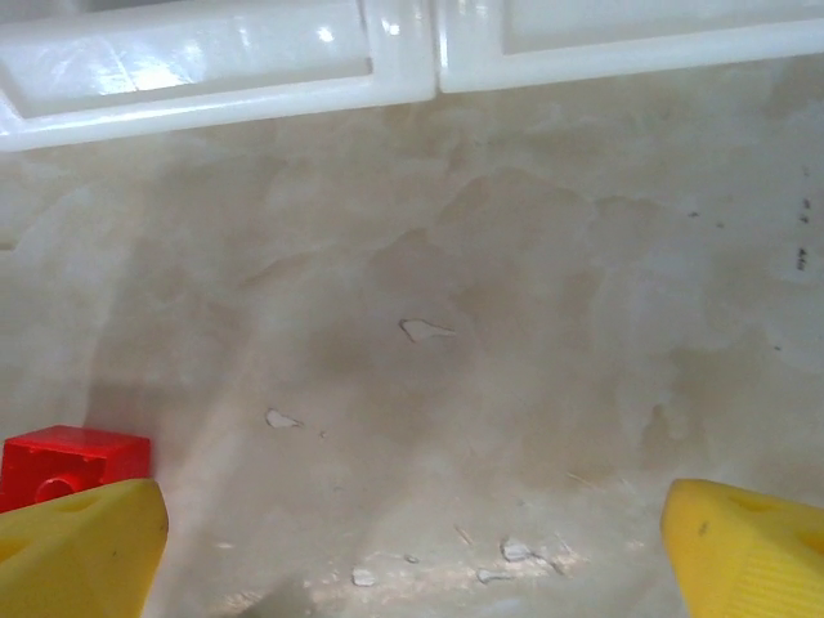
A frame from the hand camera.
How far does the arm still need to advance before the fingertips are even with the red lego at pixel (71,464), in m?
0.040 m

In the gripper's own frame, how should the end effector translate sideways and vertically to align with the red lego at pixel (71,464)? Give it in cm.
9.6 cm left; 2.6 cm down

